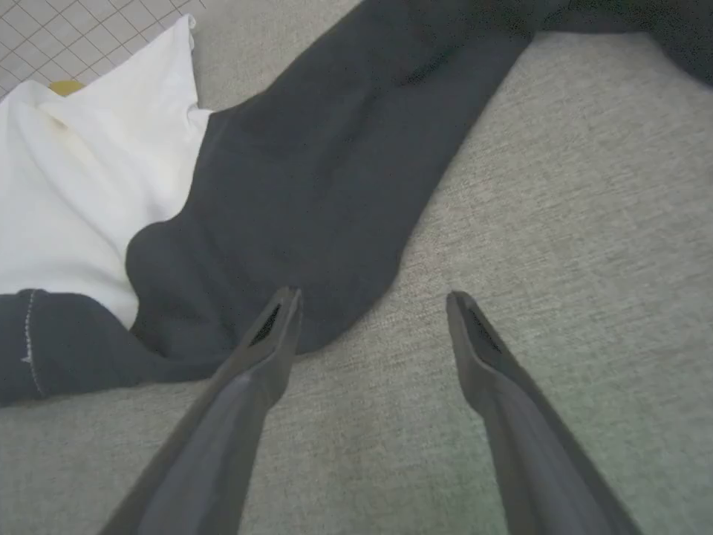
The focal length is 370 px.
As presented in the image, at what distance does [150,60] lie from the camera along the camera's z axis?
0.26 meters

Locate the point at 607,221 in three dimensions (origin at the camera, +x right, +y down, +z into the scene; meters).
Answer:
(0.076, -0.014, 0.109)

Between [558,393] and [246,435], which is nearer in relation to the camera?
[246,435]

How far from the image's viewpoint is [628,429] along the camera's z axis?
0.09m

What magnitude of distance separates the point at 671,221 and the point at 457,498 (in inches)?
3.90

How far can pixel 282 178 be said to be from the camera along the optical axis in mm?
157

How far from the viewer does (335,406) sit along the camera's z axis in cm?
11.6

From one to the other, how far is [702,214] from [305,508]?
144 mm

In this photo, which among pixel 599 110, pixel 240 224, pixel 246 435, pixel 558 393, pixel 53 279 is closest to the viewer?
pixel 246 435

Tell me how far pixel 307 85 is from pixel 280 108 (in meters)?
0.01

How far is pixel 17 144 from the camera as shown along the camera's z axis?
274 millimetres

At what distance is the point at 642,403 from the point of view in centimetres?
8.8

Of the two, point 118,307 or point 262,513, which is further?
point 118,307

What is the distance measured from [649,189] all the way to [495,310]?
0.197 feet

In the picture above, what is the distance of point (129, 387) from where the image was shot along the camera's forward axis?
5.89 inches

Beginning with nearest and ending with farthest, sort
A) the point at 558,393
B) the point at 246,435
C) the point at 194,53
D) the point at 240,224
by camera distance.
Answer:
the point at 246,435
the point at 558,393
the point at 240,224
the point at 194,53

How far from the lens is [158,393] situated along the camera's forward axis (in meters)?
0.14

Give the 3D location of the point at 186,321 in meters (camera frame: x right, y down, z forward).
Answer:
(-0.067, 0.021, 0.145)

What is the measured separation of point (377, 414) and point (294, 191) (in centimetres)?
9.2

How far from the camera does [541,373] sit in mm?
99

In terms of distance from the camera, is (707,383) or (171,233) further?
(171,233)

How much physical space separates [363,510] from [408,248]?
8.0 centimetres

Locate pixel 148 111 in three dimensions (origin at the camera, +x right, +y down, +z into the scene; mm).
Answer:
(-130, -97, 225)
